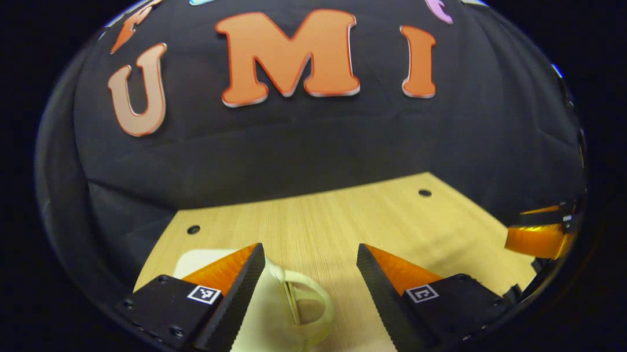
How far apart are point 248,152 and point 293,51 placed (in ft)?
1.106

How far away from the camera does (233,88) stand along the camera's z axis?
1.271 ft

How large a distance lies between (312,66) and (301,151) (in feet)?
0.846

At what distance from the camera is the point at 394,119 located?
0.463 meters

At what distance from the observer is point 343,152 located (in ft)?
1.613

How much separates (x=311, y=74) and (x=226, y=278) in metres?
0.456

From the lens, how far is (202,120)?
1.426ft

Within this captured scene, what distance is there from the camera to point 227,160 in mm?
526

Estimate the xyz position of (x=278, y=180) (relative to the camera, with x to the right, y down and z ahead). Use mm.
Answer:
(-107, 16, 564)

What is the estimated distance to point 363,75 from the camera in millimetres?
395

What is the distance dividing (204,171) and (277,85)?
388mm

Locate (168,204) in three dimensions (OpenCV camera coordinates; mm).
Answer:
(-591, 136, 577)

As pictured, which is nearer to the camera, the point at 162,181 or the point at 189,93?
the point at 189,93

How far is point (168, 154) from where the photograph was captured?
18.49 inches

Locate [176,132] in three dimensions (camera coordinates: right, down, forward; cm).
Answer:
(-41.1, -15.0, 43.1)

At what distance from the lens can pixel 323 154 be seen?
0.496 meters

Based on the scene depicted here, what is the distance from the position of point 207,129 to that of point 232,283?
0.509 metres

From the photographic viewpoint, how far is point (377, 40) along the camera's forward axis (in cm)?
35.0

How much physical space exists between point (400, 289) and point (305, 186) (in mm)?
513

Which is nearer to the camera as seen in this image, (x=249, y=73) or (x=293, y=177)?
(x=249, y=73)
